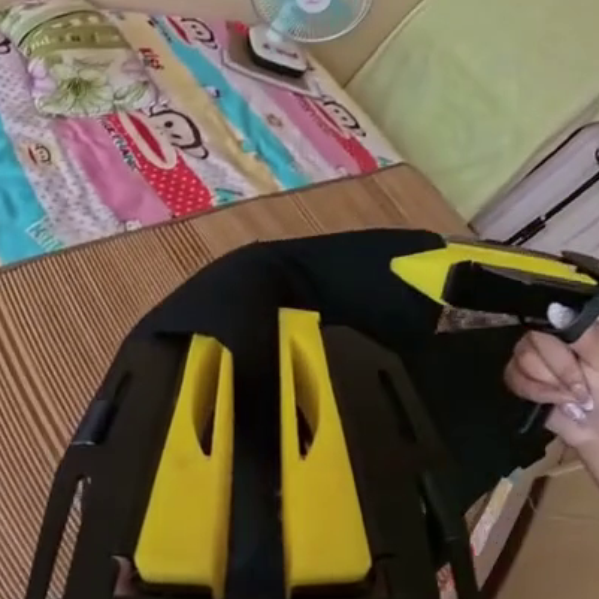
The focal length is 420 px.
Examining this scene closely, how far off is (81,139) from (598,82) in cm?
211.3

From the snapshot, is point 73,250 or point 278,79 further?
point 278,79

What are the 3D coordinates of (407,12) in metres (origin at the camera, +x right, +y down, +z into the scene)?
(0.559, -1.435, 1.816)

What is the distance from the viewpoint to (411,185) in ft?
4.11

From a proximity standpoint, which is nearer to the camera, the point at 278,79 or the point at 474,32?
the point at 278,79

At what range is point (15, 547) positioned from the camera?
355mm

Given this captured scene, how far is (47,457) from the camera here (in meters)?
0.43

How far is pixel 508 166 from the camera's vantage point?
1.89m

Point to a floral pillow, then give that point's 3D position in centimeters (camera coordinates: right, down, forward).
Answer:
(73, 51), at (-49.4, -56.7, 77.0)

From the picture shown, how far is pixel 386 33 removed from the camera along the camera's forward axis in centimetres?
188.5

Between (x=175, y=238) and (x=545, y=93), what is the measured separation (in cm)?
189.3

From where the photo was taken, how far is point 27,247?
0.56 metres

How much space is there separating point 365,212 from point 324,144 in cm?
25.4

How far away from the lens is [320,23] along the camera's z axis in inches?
44.89

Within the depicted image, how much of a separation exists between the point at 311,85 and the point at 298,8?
0.27m

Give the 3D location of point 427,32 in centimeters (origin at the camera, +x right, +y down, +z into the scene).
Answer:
(66.1, -133.7, 183.6)

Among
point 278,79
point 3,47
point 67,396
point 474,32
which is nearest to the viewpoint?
point 67,396

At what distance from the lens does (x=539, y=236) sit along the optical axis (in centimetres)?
226.5

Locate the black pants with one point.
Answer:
(333, 268)
